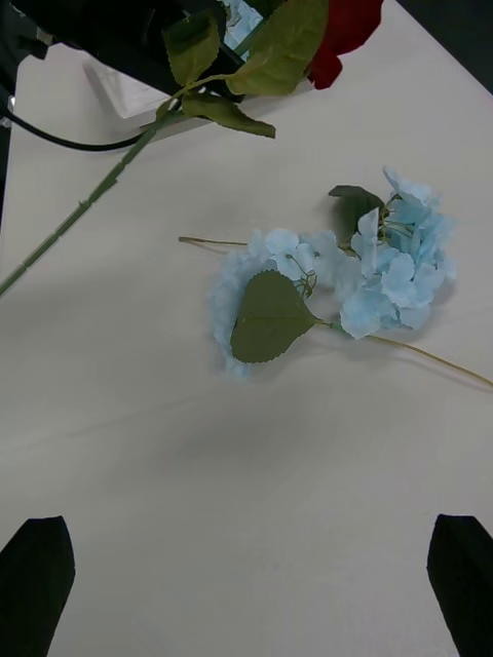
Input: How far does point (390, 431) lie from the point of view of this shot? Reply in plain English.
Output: Looks like 358mm.
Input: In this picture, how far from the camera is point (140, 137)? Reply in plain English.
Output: It's about 645mm away.
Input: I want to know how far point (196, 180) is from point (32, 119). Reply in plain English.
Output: Looks like 402mm.
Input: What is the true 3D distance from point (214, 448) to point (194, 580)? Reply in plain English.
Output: That's roughly 109mm.
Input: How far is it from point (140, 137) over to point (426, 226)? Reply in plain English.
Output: Around 480mm, point to point.
